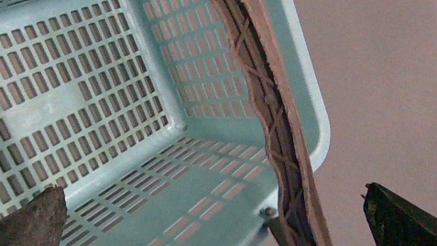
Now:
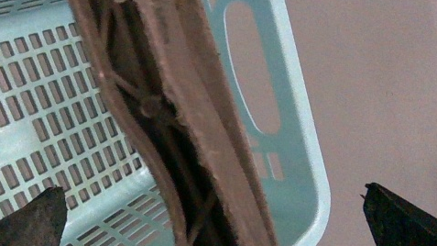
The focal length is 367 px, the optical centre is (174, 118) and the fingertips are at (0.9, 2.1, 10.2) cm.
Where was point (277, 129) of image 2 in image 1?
[286, 84]
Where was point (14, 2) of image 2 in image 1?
out of view
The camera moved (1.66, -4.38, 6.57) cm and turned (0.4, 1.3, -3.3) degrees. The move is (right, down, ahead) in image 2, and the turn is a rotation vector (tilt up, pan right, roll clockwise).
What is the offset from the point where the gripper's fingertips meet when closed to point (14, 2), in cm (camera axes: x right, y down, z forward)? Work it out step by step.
In image 1: out of view, so can't triangulate
Estimated depth ≈ 27.5 cm
Right of the camera ≈ -12.1 cm
Down from the camera ≈ -8.8 cm
Offset = (right, down, depth) - fingertips = (-12.1, -8.8, 27.5) - (0.9, 2.1, 10.2) = (-13.0, -10.9, 17.3) cm
Is that point where the fingertips would close? no
